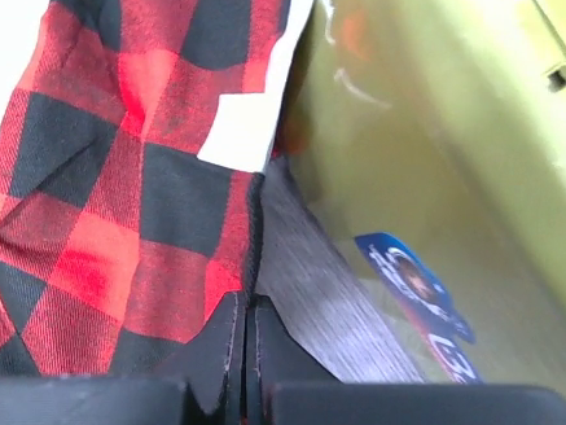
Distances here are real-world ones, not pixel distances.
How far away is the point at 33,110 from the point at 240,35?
3.25 inches

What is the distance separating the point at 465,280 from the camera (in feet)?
0.32

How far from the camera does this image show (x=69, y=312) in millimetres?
188

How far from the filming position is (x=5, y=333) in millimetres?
183

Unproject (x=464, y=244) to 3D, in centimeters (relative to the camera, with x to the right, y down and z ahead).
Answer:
(3.0, 0.5, 8.7)

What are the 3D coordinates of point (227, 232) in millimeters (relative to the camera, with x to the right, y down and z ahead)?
(-20, 7, 184)

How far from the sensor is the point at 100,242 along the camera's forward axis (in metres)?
0.20

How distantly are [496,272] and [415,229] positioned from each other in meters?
0.03

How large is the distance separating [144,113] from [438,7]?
156 millimetres

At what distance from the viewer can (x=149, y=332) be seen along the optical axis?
0.616 feet

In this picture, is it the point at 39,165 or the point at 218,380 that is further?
the point at 39,165

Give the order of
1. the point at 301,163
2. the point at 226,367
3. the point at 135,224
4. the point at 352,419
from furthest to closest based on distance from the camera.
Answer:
the point at 135,224 > the point at 301,163 > the point at 226,367 > the point at 352,419

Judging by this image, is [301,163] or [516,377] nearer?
[516,377]

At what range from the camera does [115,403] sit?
0.03 m

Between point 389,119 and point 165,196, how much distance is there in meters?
0.12

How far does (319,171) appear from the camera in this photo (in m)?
0.15

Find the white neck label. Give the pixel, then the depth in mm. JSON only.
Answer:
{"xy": [244, 132], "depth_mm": 176}

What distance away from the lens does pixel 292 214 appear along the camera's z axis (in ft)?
0.72
